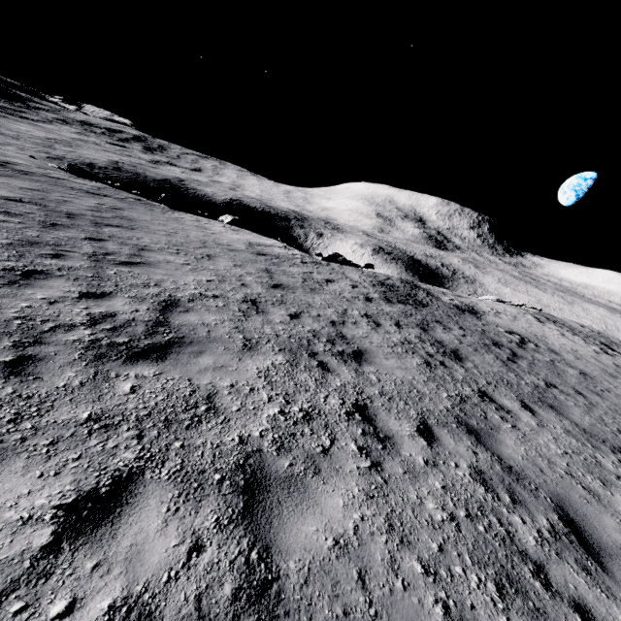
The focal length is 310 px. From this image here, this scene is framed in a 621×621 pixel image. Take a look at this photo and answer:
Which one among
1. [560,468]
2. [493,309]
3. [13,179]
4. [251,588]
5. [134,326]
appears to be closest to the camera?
[251,588]

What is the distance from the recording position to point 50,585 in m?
1.71

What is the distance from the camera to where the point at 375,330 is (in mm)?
9055

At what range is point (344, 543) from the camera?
2.53m

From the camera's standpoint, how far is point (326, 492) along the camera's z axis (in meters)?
2.96

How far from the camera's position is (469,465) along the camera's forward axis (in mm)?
4270

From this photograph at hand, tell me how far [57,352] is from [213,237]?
11.4m

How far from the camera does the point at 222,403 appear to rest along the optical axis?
372cm

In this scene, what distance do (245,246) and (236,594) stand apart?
44.5 ft

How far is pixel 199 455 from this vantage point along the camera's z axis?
9.46ft

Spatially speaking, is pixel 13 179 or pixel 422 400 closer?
pixel 422 400

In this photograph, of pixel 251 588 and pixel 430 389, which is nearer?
pixel 251 588

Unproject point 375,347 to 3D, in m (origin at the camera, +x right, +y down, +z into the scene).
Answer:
(1.60, 0.93, 7.69)

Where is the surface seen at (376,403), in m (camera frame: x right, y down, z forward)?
(1.07, 1.49, 5.00)

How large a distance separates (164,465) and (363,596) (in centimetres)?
183

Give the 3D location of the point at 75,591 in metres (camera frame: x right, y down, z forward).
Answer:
(-1.31, 1.56, 1.72)

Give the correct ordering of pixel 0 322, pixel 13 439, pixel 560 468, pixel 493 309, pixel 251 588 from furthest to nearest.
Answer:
1. pixel 493 309
2. pixel 560 468
3. pixel 0 322
4. pixel 13 439
5. pixel 251 588

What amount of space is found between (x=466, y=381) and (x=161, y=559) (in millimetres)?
7259

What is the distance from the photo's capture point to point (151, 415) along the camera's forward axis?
10.4ft

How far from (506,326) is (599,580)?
15.5m

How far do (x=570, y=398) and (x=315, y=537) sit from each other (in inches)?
384

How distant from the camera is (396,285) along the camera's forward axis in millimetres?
17672

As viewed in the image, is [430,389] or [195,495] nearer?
[195,495]
